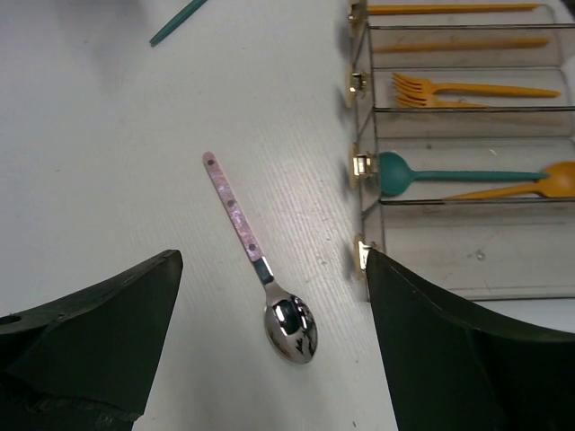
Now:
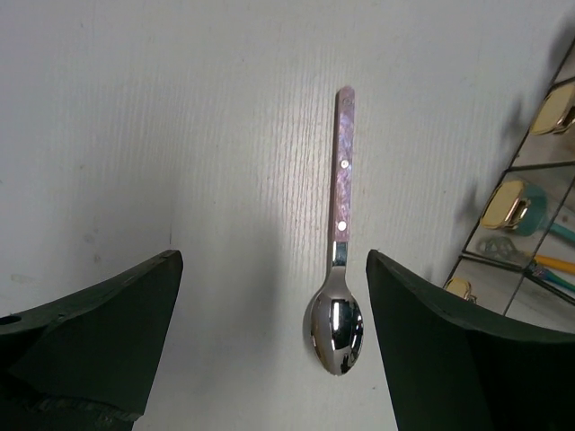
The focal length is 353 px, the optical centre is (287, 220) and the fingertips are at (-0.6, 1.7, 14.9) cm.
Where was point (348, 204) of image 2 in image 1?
[249, 230]
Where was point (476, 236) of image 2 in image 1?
[363, 197]
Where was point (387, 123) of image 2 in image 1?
[248, 160]
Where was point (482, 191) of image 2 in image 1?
[349, 164]
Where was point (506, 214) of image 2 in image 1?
[355, 169]
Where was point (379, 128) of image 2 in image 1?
[245, 166]
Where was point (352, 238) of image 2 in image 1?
[268, 252]
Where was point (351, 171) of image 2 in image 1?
[239, 206]
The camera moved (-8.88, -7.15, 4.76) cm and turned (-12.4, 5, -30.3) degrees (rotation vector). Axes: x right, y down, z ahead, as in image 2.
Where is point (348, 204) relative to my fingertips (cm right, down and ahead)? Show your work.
Match in image 1: (249, 230)
Lens distortion: small
With the camera's turn undone = (249, 230) rotated by (12.4, -5, 30.3) degrees = (238, 126)
Shift in x = 238 − 348 = -110 px
Pixels from centre = 238 − 287 = -49 px
Depth = (focal length × move right − pixels from centre × move ahead) ÷ shift = (353 × (-8.88) − (-49) × 4.76) ÷ (-110) = (-3134.64 − (-233.24)) ÷ (-110) = -2901.4 ÷ (-110) = 26.4 cm
Right of the camera = (x − centre x) × depth ÷ focal length = (348 − 287) × 26.4 ÷ 353 = 4.6 cm
Down from the camera = (y − centre y) × depth ÷ focal length = (204 − 220) × 26.4 ÷ 353 = -1.2 cm
From the fingertips = (right, down, depth) − fingertips = (4.6, -1.2, 26.4) − (-0.6, 1.7, 14.9) = (5.2, -2.9, 11.5) cm
Between the fingers? no
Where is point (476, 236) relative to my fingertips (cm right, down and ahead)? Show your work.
Match in image 1: (363, 197)
Lens distortion: small
With the camera's turn undone = (363, 197) rotated by (12.4, -5, 30.3) degrees = (355, 157)
Shift in x = 355 − 476 = -121 px
Pixels from centre = 355 − 287 = 68 px
Depth = (focal length × move right − pixels from centre × move ahead) ÷ shift = (353 × (-8.88) − 68 × 4.76) ÷ (-121) = (-3134.64 − 323.68) ÷ (-121) = -3458.32 ÷ (-121) = 28.6 cm
Right of the camera = (x − centre x) × depth ÷ focal length = (476 − 287) × 28.6 ÷ 353 = 15.3 cm
Down from the camera = (y − centre y) × depth ÷ focal length = (236 − 220) × 28.6 ÷ 353 = 1.3 cm
From the fingertips = (right, down, depth) − fingertips = (15.3, 1.3, 28.6) − (-0.6, 1.7, 14.9) = (15.9, -0.4, 13.7) cm
Between the fingers? no
